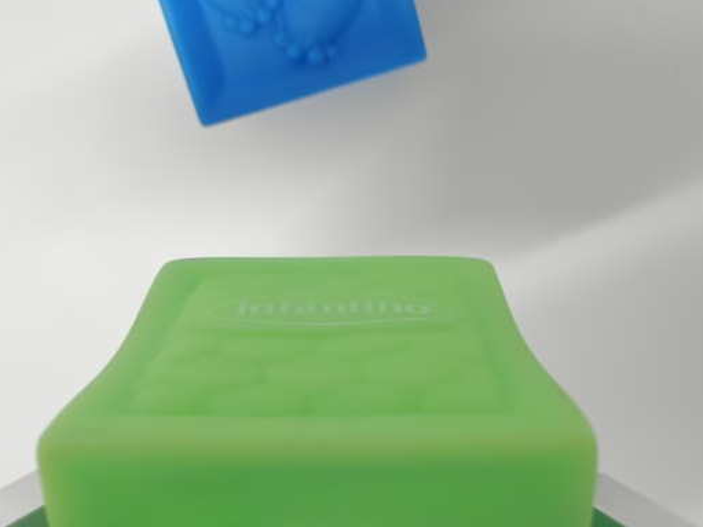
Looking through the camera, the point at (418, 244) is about 222 mm away.
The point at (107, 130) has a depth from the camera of 209 mm.
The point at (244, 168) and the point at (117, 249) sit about 49 mm from each other.
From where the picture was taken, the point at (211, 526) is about 79 mm away.
